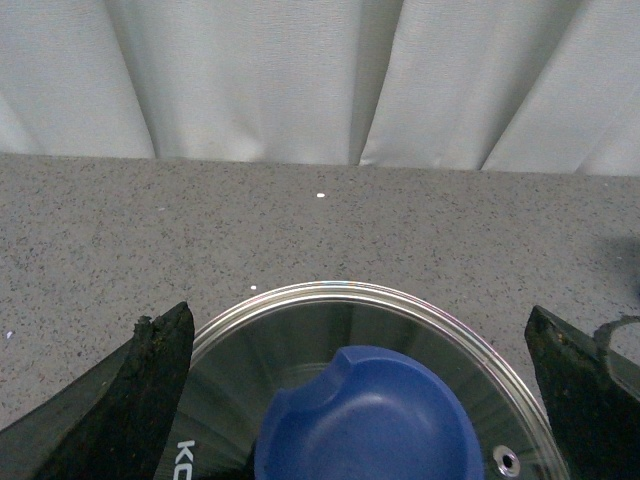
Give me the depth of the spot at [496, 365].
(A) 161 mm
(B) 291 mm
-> A
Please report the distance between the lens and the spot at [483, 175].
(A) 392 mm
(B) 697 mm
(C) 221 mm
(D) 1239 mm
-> A
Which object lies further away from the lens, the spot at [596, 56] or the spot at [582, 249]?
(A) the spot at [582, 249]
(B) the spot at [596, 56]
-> A
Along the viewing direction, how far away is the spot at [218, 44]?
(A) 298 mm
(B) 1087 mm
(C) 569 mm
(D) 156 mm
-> A
